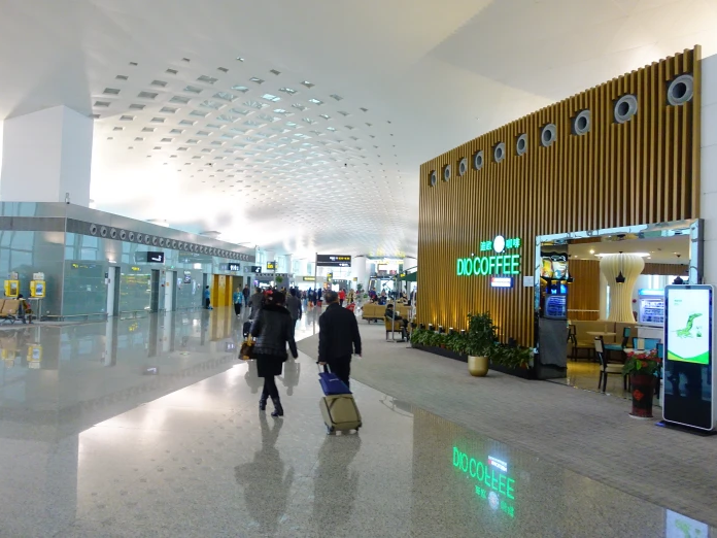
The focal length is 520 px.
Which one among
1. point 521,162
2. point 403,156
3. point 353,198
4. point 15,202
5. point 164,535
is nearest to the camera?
point 164,535

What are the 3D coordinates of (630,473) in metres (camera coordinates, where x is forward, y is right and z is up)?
(4.61, 2.41, -1.81)

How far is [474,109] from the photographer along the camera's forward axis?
16.8 metres

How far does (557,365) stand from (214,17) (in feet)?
34.7

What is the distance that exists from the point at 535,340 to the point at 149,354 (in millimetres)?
8067

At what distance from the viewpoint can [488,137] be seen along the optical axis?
12.2m

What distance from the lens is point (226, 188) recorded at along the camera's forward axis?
30.1 m

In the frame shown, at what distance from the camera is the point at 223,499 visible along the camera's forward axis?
12.1 ft

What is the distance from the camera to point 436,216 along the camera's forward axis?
48.5 feet

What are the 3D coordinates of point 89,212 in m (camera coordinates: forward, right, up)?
(19.90, -10.34, 2.15)

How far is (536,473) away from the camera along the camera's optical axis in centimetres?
449

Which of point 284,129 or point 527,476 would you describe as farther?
point 284,129

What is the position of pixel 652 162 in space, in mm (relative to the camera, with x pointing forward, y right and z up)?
(7811, 4406, 1597)

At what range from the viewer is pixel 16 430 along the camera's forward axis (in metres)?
5.24

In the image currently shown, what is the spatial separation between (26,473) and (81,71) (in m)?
14.3

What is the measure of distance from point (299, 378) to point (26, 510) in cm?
567

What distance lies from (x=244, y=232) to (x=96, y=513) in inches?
1811

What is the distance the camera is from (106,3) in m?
11.5

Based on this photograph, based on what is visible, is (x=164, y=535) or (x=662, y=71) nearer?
(x=164, y=535)

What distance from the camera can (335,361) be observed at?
6.40 m

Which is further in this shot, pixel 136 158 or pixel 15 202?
pixel 136 158

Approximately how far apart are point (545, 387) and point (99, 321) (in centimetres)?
1814

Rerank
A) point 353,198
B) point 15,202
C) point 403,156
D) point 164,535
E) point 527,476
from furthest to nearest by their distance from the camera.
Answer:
point 353,198
point 403,156
point 15,202
point 527,476
point 164,535
